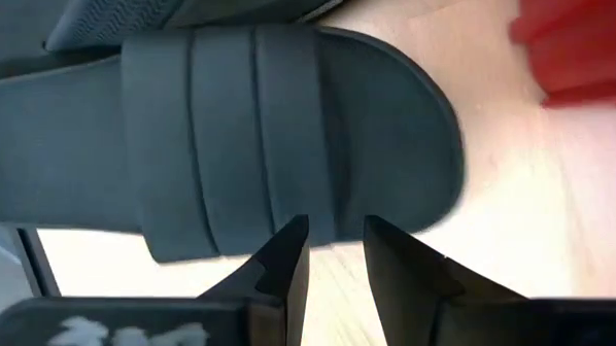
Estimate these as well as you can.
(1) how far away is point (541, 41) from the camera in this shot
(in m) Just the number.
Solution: 0.136
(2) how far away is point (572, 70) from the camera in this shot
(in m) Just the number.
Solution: 0.121
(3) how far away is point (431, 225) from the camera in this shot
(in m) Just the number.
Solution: 0.146
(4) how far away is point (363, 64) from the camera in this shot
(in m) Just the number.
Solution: 0.133
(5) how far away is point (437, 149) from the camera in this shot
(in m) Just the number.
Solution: 0.142
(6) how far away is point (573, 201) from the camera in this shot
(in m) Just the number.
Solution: 0.161
